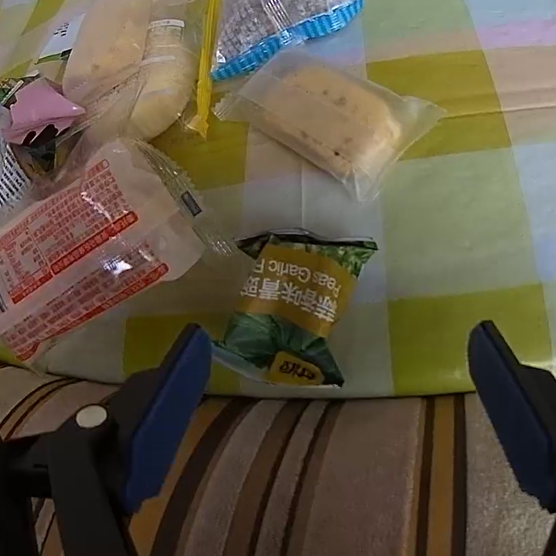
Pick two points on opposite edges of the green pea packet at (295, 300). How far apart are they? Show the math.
Real size ≈ 5.1 cm
Edge pixels: (277, 382), (310, 233)
Size in the image = √((310 - 277)² + (382 - 233)²) = 153 px
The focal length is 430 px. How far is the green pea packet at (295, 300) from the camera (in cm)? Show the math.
Distance from the camera = focal length · real size / size in the image = 430 · 5.1 / 153 = 14.3 cm
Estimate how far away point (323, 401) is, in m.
0.145
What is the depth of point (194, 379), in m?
0.098
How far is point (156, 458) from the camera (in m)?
0.071
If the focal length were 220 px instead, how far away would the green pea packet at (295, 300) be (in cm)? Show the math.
Distance from the camera = focal length · real size / size in the image = 220 · 5.1 / 153 = 7.3 cm
